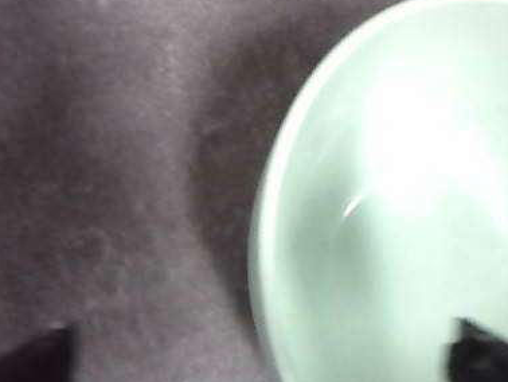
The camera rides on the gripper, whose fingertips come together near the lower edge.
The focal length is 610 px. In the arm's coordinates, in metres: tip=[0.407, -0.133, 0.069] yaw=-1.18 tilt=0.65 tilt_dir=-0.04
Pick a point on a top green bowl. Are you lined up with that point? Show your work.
Top green bowl: pixel (476, 162)
Spot straight below the gripper: (264, 364)
Gap right in the image ≈ 0.084 m
Gap up in the image ≈ 0.063 m
Image right, in the arm's axes = (cos(yaw), sin(yaw)) = (cos(-1.18), sin(-1.18)) = (0.381, -0.925)
Image up, in the arm's axes = (-sin(yaw), cos(yaw)) = (0.925, 0.381)
Move = gap right × image right + gap up × image up = 0.084 × (0.381, -0.925) + 0.063 × (0.925, 0.381) = (0.090, -0.054) m
Goal = tip + move = (0.407, -0.133) + (0.090, -0.054) = (0.497, -0.187) m
Distance to move = √(0.090² + (-0.054)²) = 0.105 m
Lined up (within 0.02 m)? 0.105 ≥ 0.02, so no
